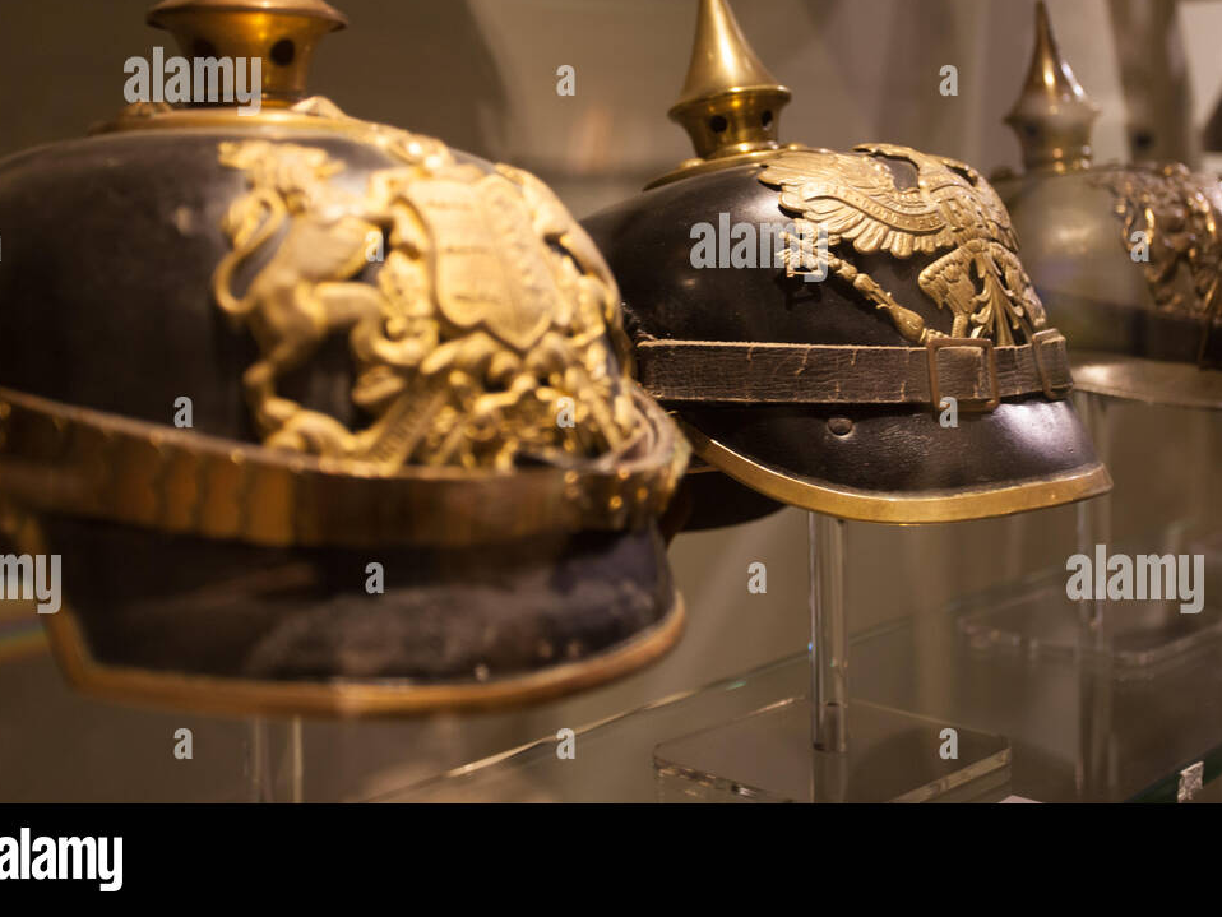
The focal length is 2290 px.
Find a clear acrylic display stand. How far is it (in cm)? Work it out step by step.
Location: (831, 728)
Endpoints: (658, 745), (1003, 739)
Span in the image = √((1003 - 658)² + (745 - 739)²) = 345 px
Real span ≈ 16.6 cm
Depth = focal length × real span / span in the image = 2290 × 16.6 / 345 = 110.2 cm
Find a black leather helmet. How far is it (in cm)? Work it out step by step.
Location: (841, 314)
Endpoints: (671, 115), (1055, 503)
Span in the image = √((1055 - 671)² + (503 - 115)²) = 546 px
Real span ≈ 24.1 cm
Depth = focal length × real span / span in the image = 2290 × 24.1 / 546 = 101.1 cm
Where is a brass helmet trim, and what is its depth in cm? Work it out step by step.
Location: (345, 691)
Endpoints: (72, 681), (683, 631)
Span in the image = √((683 - 72)² + (681 - 631)²) = 613 px
Real span ≈ 21.1 cm
Depth = focal length × real span / span in the image = 2290 × 21.1 / 613 = 78.8 cm
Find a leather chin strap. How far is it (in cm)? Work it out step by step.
Location: (856, 371)
Endpoints: (640, 371), (1068, 371)
Span in the image = 1068 - 640 = 428 px
Real span ≈ 18.7 cm
Depth = focal length × real span / span in the image = 2290 × 18.7 / 428 = 100.1 cm
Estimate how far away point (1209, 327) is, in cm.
126.2
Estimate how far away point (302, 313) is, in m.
0.807
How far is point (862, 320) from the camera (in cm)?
100.7
